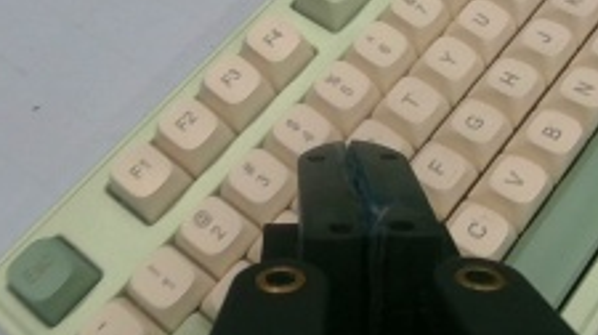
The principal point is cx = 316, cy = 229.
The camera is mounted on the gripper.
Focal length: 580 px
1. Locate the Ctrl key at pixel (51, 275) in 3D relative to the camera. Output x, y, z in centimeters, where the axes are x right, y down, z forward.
(-7.0, 1.2, 15.1)
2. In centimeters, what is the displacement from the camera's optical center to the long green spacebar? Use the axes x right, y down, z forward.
(6.2, 0.5, 15.0)
